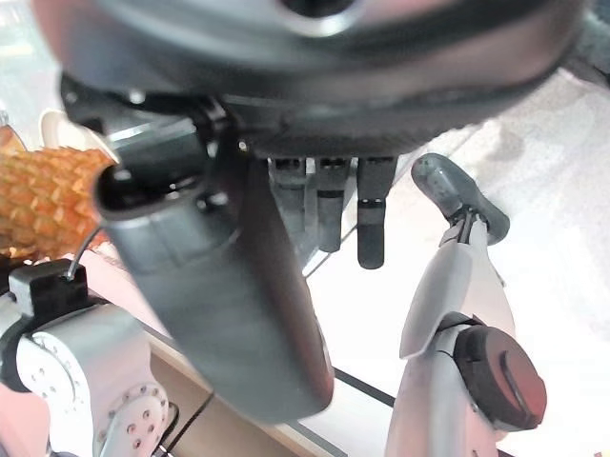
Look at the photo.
Query: How far is the spot at pixel 243,29 from where the picture was taken?
Result: 37 millimeters
Query: Tell me if the spot at pixel 516,197 is beyond 300 millimeters from the camera.
Result: yes
Query: Could you check which is nearer to the camera, the spot at pixel 44,21 or the spot at pixel 456,248?
Result: the spot at pixel 44,21
Query: Estimate how far from the lens the spot at pixel 201,282 is.
Result: 51 millimeters
Query: Find the distance between the spot at pixel 129,20 and the camera.
Result: 37 millimeters
Query: What's the depth to the spot at pixel 364,53?
Result: 40 millimeters
